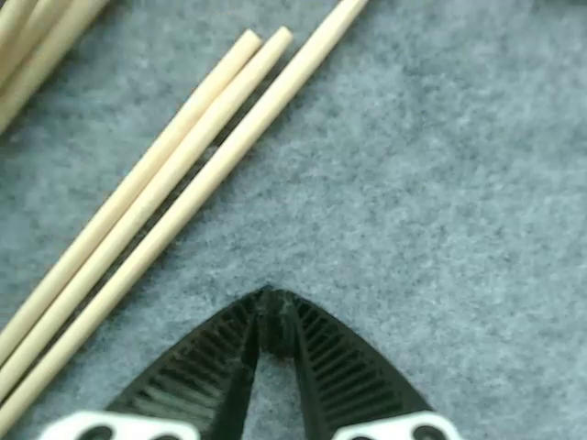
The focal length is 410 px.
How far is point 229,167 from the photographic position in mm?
106

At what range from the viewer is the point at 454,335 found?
115 millimetres

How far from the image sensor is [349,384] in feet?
0.284

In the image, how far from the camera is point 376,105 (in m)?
0.107

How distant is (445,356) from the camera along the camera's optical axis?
11.6 centimetres

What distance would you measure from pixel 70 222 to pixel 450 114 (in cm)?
10.6

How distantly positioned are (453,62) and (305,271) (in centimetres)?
6.6

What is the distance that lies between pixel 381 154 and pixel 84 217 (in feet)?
0.271

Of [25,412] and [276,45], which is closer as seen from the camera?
[276,45]

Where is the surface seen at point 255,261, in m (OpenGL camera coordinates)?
(-0.013, -0.011, -0.114)

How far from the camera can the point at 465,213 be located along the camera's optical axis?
11.0 cm

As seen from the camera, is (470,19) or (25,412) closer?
(470,19)

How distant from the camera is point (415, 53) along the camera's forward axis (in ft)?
0.343

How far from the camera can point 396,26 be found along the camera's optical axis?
10.4 centimetres

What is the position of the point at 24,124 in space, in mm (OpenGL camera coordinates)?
(-75, 26, -111)

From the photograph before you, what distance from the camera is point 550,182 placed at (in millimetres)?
108

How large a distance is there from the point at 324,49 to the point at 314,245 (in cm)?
5.0

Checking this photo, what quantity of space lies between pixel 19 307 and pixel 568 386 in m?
0.158

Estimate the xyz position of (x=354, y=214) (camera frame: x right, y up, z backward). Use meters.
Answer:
(0.014, 0.002, -0.111)

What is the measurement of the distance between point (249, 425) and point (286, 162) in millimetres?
78
